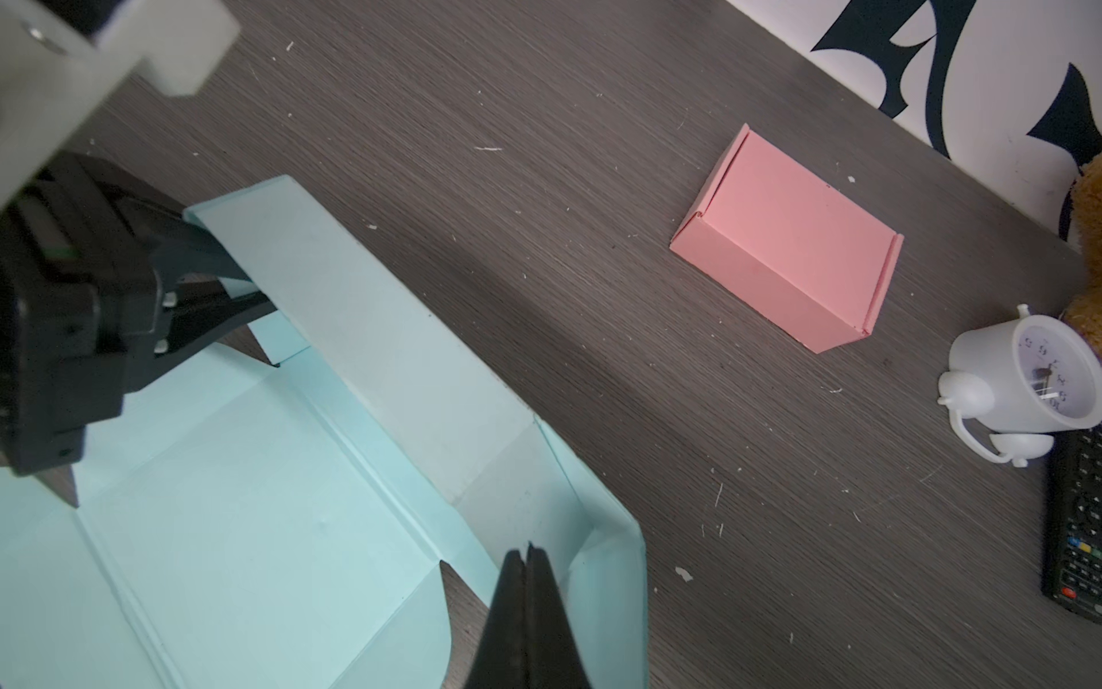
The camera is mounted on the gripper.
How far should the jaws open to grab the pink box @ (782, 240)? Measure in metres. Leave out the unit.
0.108
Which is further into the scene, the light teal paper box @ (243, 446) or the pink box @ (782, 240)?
pink box
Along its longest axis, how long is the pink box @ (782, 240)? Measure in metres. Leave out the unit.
0.152
